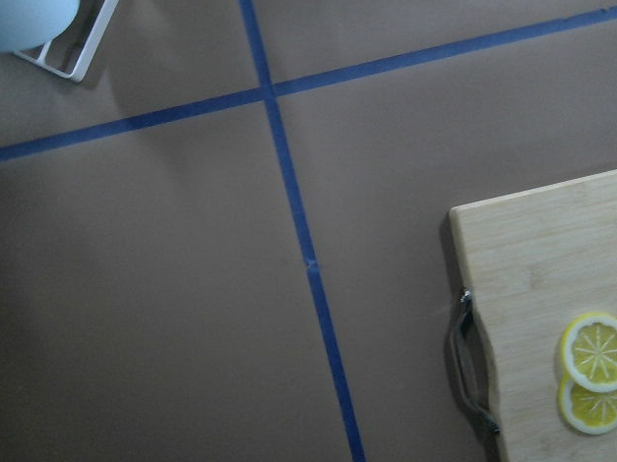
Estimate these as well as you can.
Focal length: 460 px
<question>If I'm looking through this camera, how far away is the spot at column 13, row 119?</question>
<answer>Depth: 32.4 centimetres.</answer>
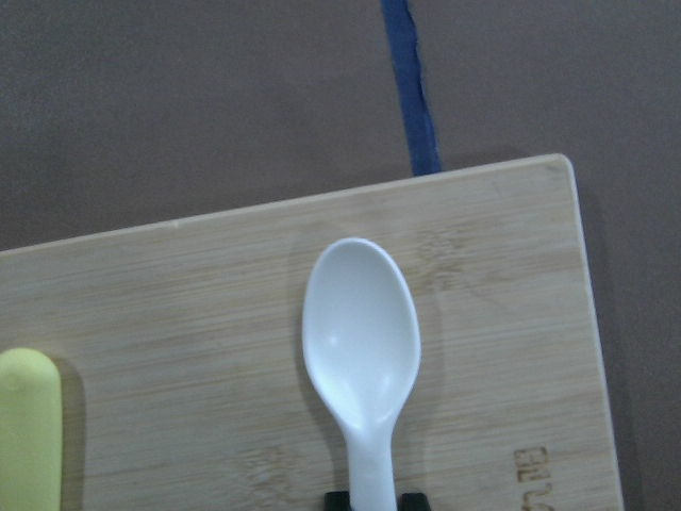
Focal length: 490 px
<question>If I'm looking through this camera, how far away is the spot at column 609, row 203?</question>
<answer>Depth: 16.1 centimetres.</answer>
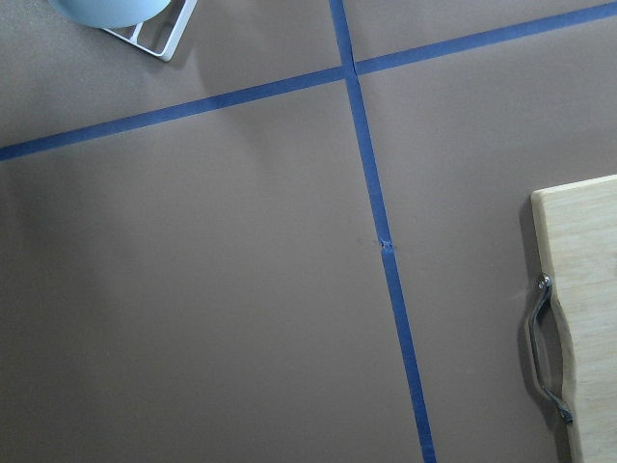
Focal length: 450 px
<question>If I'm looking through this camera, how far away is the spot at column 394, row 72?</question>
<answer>Depth: 33.3 centimetres.</answer>
